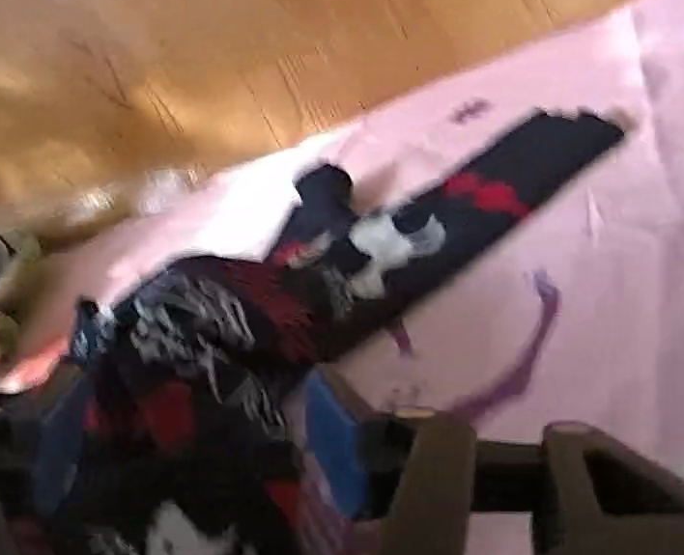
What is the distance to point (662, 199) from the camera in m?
0.240

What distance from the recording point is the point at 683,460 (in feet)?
0.537

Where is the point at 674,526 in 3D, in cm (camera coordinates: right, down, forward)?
(3.6, 2.6, 6.6)

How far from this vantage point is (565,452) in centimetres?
8.8

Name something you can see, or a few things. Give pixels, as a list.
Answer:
- flat strip (517, 172)

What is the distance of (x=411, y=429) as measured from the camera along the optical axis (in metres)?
0.097

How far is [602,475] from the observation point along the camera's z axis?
0.277 feet

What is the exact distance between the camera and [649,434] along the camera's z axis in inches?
6.91

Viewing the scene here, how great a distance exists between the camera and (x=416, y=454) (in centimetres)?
8.7

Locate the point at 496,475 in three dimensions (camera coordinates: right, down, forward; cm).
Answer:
(2.1, 2.6, 9.1)

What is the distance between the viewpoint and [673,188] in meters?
0.240
